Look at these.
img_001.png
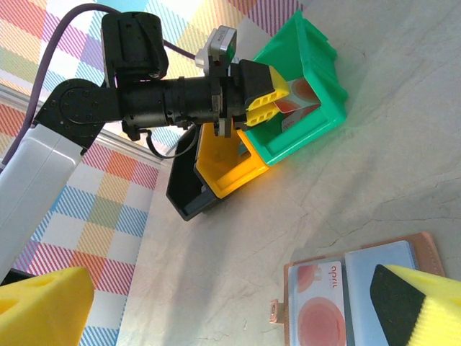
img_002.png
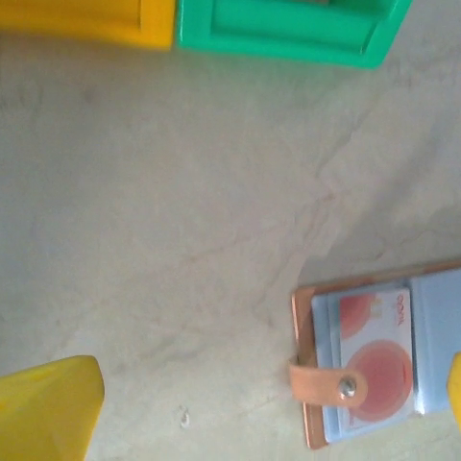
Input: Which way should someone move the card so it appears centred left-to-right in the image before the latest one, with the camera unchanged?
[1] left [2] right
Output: 1
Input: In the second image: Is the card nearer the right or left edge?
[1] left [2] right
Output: 2
